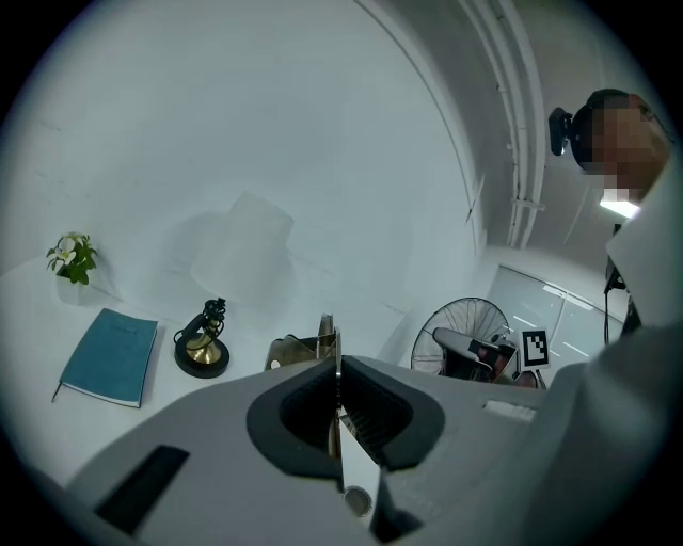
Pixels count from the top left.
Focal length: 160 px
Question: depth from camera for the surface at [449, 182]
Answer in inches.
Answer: Approx. 34.7 inches.

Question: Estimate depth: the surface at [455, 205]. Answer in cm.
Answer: Approx. 101.2 centimetres.

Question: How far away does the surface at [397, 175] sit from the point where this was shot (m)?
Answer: Approx. 0.597 metres.

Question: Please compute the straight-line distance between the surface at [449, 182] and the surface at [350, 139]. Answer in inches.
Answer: Approx. 33.3 inches.

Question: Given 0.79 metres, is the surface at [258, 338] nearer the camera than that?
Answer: Yes.

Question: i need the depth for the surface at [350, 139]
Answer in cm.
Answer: Approx. 43.7 centimetres.

